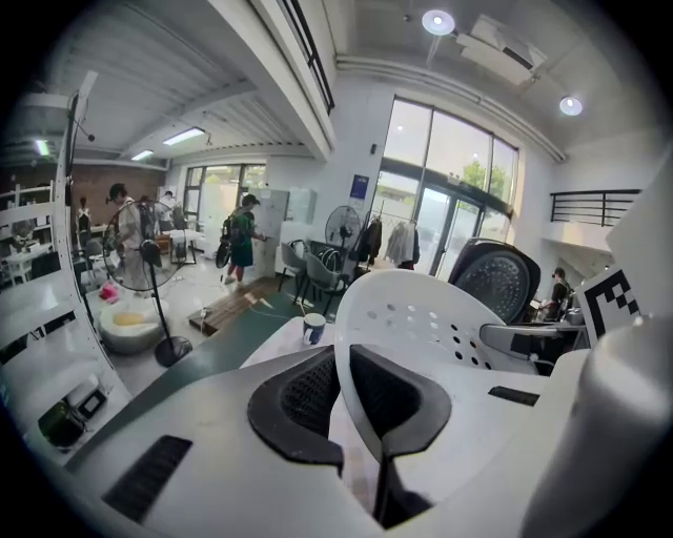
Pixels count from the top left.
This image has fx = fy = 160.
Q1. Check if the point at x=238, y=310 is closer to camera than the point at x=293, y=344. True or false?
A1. False.

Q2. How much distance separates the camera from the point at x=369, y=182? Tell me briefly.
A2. Around 2.80m.

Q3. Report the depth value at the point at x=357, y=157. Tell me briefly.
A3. 2.70m, roughly.

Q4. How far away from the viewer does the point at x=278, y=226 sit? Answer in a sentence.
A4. That's 2.79m.

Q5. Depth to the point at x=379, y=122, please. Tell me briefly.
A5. 2.46m.

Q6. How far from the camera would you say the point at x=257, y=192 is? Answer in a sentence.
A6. Its depth is about 2.67m.

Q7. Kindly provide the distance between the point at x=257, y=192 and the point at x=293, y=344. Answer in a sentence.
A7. That's roughly 3.13m.

